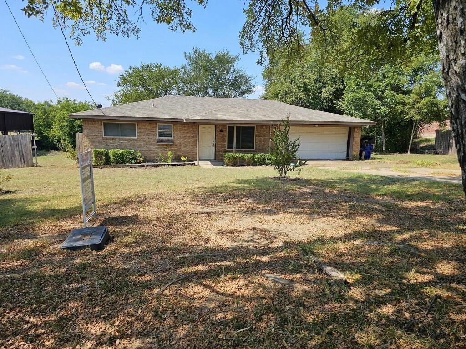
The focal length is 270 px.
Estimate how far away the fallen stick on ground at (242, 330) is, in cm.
214.8
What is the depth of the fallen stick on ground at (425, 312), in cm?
223.6
